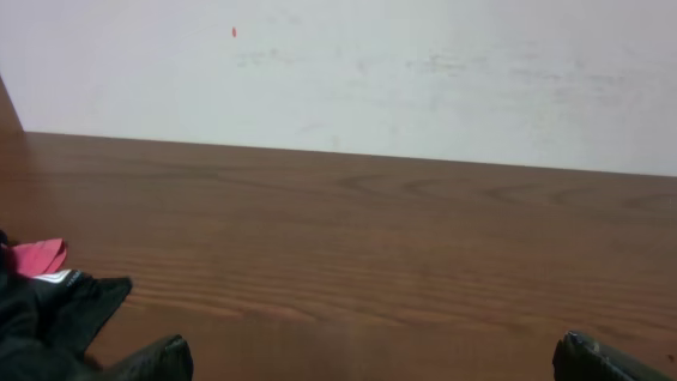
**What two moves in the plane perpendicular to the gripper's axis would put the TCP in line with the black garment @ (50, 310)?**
The gripper should go 249 mm left and 124 mm down.

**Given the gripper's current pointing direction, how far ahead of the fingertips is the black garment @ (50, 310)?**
Approx. 162 mm.

